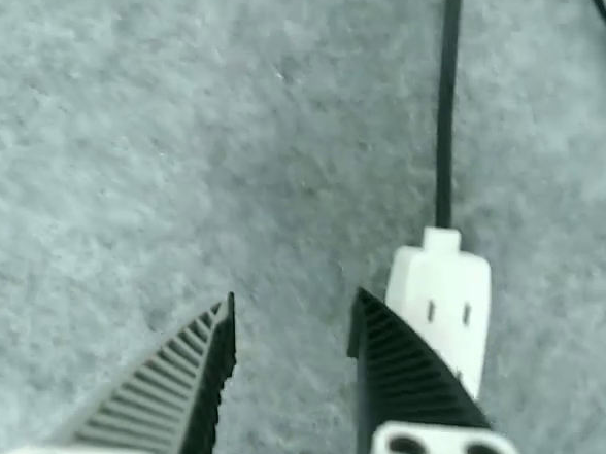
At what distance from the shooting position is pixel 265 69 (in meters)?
0.15

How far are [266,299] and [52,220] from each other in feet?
0.25

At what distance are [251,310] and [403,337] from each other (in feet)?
0.22

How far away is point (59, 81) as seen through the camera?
146 millimetres

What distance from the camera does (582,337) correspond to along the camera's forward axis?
0.568ft

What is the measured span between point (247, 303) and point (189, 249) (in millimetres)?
28

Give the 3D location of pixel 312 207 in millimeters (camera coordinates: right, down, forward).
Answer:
(3, -7, 159)

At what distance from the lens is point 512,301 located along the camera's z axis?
168 mm

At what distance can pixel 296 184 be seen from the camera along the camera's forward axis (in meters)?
0.16

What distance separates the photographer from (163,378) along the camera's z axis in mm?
89

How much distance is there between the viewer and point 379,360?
0.10 meters

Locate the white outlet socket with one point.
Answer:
[442, 294]

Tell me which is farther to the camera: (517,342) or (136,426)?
(517,342)

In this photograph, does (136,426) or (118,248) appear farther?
(118,248)

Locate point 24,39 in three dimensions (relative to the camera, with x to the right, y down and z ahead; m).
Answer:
(-0.087, -0.058, 0.143)

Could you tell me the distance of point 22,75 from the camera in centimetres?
14.5

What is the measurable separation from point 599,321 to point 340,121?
0.385 feet
